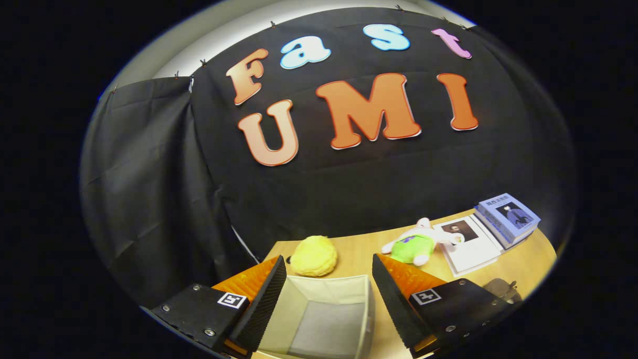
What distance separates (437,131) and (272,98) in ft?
2.401

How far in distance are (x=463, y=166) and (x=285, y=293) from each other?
850 mm

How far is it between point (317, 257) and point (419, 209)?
0.518 meters

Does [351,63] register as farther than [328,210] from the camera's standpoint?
No

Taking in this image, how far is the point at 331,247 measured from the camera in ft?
1.722

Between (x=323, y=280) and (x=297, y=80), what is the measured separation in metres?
0.814

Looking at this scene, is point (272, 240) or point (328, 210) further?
point (272, 240)

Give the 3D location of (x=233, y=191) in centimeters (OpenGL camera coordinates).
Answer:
(-50.9, -7.5, -92.8)

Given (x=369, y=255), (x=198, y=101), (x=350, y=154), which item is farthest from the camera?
(x=198, y=101)

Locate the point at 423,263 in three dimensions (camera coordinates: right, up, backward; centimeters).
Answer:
(27.1, -24.9, -33.6)

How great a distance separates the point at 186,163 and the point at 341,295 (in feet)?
3.312

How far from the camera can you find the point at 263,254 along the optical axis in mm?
1066

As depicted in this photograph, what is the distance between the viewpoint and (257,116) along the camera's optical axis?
737 millimetres

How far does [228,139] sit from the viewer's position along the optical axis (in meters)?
0.826

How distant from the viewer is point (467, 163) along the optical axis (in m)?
0.551

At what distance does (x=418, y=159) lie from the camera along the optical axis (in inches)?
24.29

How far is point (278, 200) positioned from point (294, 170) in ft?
0.686

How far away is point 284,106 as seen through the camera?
0.686 meters

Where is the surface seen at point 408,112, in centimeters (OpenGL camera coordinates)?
(34.9, 30.8, -56.3)

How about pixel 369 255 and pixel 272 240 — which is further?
pixel 272 240

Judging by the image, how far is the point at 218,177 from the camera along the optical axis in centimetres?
89.2

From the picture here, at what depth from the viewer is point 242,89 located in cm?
70.6

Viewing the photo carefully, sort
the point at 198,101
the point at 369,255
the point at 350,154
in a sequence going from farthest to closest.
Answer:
1. the point at 198,101
2. the point at 350,154
3. the point at 369,255
